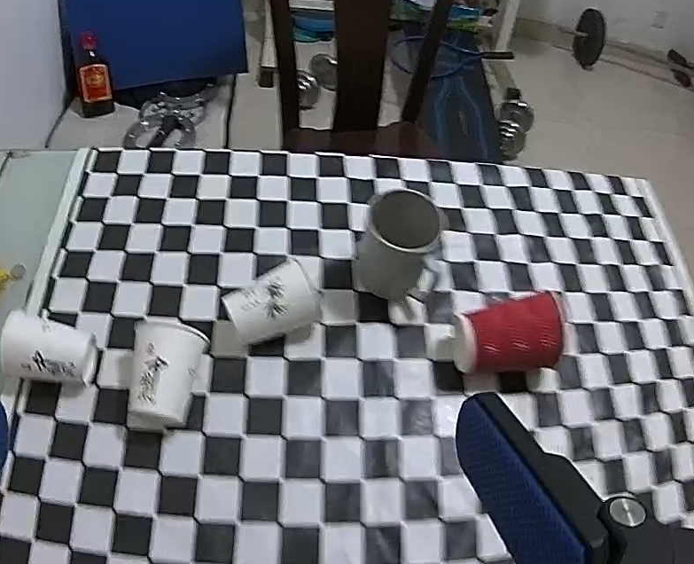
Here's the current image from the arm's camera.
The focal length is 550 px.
Let me know the depth of the spot at (304, 71). I need it in feet. No need to be exact. Format: JSON
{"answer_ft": 6}
Let me know the depth of the spot at (300, 19). I need it in feet. No need to be exact. Format: JSON
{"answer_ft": 7}
Let me know the depth of the spot at (495, 92). I need it in feet. No need to be exact. Format: JSON
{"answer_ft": 7}
Let me know the depth of the spot at (599, 121). I need it in feet. No need to be exact. Format: JSON
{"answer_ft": 7}
Let me know the depth of the spot at (347, 308). I need it in feet. No need to be exact. Format: JSON
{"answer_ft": 2}
Now find how far the spot at (599, 121) is from the spot at (304, 71). I need it in feet. No need to be exact. Format: JSON
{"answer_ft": 4}
